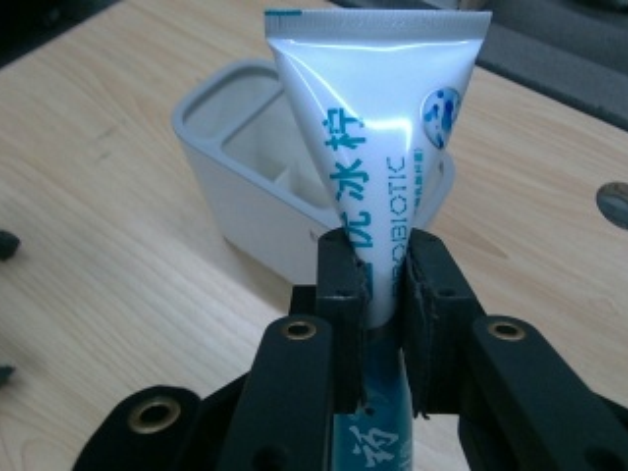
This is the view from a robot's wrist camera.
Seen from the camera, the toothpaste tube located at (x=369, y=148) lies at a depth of 8.2 cm.
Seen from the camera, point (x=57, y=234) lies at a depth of 33.2 cm.
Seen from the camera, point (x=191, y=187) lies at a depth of 35.2 cm.
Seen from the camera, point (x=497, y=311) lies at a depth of 29.0 cm.
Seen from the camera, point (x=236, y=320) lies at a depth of 29.2 cm.
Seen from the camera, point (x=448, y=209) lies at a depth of 33.6 cm.
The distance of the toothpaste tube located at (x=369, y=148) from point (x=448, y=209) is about 27.2 cm.
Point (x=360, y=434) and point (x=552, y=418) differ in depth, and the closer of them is point (x=552, y=418).
